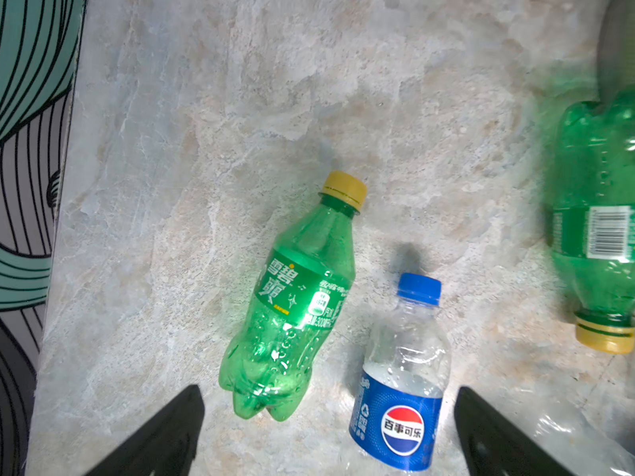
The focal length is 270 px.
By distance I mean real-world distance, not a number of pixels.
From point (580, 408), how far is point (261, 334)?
26.5 cm

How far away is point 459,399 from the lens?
8.9 centimetres

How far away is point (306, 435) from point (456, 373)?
134mm

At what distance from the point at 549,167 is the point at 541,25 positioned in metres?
0.105

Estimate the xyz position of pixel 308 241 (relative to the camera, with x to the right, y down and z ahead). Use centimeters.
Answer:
(-0.5, 0.3, 17.1)

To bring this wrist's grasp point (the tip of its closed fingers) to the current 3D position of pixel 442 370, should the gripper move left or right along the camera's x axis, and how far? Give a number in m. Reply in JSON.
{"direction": "right", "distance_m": 0.078}

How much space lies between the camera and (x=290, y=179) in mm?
223

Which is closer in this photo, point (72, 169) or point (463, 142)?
point (463, 142)

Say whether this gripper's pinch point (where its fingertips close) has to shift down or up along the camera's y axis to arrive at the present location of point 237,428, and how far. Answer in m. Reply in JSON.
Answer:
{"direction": "down", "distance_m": 0.097}

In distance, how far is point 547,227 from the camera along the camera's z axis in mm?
210

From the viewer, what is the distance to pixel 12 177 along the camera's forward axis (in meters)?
0.246

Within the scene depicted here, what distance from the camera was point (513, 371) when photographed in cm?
21.0

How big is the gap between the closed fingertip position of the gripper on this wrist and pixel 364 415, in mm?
102

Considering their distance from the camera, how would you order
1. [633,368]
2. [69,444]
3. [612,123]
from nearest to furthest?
[612,123], [633,368], [69,444]

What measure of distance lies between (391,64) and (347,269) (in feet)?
0.531

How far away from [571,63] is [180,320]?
14.72 inches

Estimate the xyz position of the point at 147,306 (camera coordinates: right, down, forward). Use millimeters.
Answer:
(-142, 54, 230)

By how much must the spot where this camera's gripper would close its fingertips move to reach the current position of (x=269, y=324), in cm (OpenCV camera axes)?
(-3.2, -0.3, 7.3)

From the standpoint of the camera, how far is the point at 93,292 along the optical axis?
23.3 centimetres

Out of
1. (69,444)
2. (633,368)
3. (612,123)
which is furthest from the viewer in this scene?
(69,444)

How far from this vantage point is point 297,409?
0.728ft

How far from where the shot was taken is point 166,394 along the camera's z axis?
228 millimetres

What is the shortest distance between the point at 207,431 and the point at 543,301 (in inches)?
11.66

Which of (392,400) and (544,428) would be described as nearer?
(392,400)

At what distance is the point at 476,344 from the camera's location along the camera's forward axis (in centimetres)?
21.3

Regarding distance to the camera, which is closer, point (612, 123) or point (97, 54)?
point (612, 123)

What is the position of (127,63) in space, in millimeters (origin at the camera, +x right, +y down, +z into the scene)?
(-157, -136, 232)
